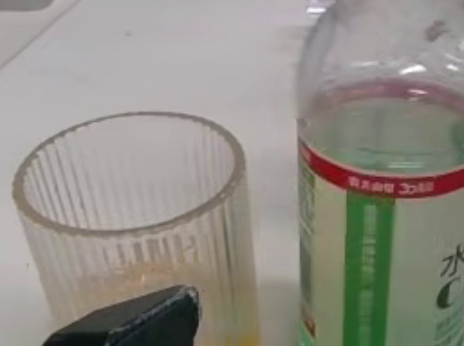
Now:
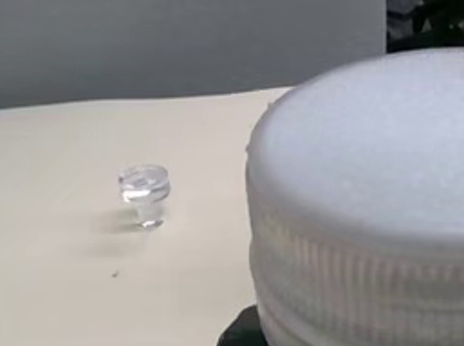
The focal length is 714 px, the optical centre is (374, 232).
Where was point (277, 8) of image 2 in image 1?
out of view
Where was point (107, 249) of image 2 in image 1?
[288, 48]
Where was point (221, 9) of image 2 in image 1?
out of view
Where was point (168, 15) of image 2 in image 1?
out of view
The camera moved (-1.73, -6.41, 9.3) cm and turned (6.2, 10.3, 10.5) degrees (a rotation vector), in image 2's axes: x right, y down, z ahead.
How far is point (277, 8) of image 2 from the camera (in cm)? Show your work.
Same point in image 1: out of view, so can't triangulate
Depth by eye ≈ 59.6 cm
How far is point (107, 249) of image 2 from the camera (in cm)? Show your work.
Same point in image 1: (288, 48)
Lens distortion: small
With the camera's turn undone = (288, 48) rotated by (-6.2, -10.3, -10.5) degrees = (131, 153)
Parallax in y = 153 − 249 = -96 px
Pixels from centre = 153 − 232 = -79 px
Depth = (focal length × move down − pixels from centre × move ahead) / parallax = (714 × (-6.41) − (-79) × 9.3) / (-96) = (-4576.74 − (-734.7)) / (-96) = -3842.04 / (-96) = 40.0 cm
